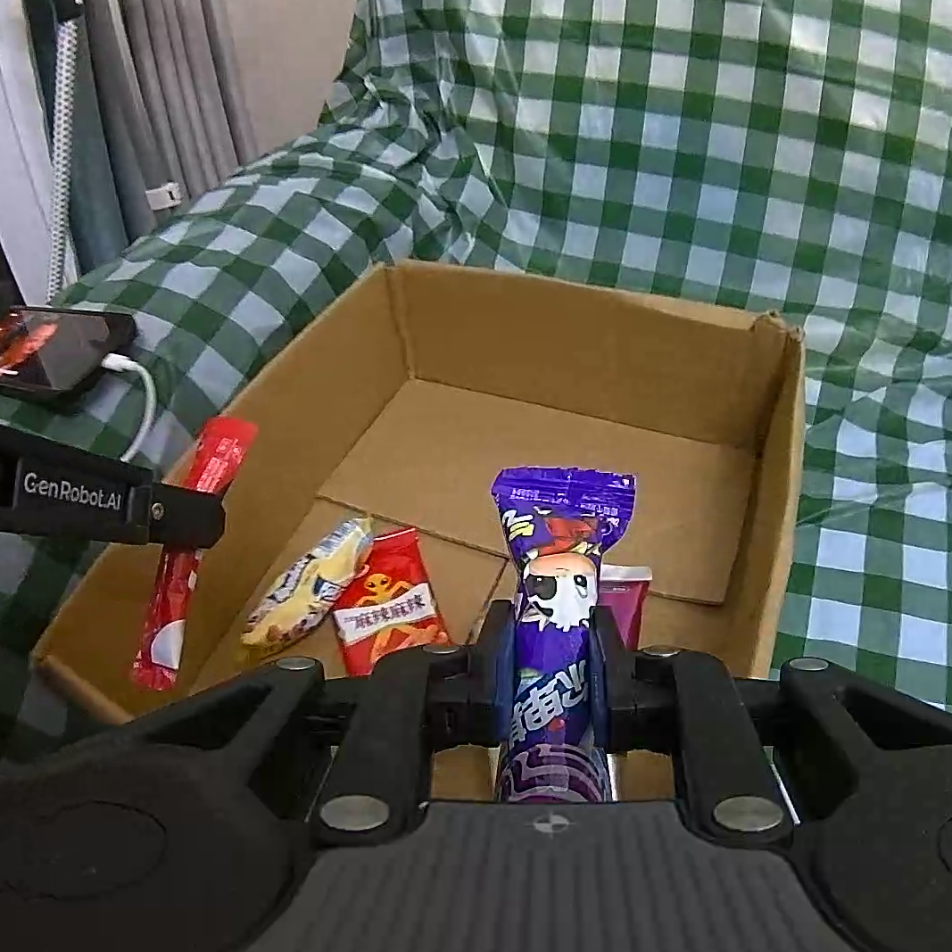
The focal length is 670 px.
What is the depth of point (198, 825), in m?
0.050
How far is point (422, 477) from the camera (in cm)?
42.7
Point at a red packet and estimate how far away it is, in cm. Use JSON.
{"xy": [388, 612], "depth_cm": 34.3}
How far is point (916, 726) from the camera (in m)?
0.071
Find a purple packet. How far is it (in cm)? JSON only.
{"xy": [561, 519], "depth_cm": 15.8}
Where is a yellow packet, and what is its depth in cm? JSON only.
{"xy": [299, 600], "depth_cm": 32.5}
